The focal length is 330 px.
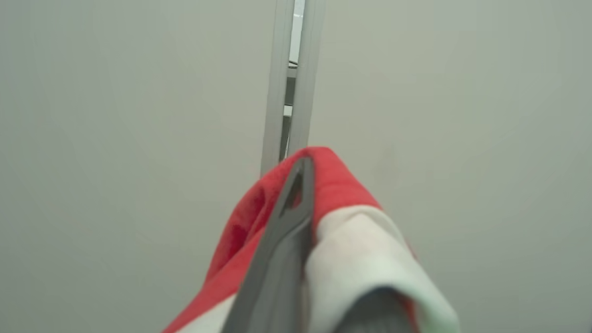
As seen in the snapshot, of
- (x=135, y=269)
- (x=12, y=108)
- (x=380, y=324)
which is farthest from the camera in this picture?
(x=135, y=269)

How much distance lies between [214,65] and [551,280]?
38.45 inches

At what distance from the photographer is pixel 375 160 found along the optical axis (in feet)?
2.206

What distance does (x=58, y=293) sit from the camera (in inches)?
23.49

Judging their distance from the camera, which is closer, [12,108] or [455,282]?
[12,108]

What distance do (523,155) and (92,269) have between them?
0.934 metres

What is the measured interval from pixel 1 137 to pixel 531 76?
1.045m

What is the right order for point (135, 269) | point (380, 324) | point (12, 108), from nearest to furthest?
point (380, 324) → point (12, 108) → point (135, 269)

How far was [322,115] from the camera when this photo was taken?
632mm

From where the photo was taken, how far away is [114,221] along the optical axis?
0.592 m

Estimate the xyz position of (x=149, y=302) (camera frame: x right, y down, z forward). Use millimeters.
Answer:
(-274, 256, 636)

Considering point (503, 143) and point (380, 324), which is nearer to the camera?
point (380, 324)

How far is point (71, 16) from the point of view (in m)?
0.509

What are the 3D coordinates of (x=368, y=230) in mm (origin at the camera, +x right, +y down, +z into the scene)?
(17, 15, 75)

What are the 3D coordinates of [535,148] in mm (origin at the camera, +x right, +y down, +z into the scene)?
(567, -40, 745)

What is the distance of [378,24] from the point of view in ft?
2.013

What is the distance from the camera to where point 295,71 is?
61.3 centimetres

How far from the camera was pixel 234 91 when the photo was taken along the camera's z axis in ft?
1.936

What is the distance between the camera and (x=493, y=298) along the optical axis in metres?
0.804

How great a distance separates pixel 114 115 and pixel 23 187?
191 mm

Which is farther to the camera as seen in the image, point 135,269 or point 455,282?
point 455,282

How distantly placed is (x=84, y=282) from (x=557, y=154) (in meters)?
1.053

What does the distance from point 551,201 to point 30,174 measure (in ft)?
3.632
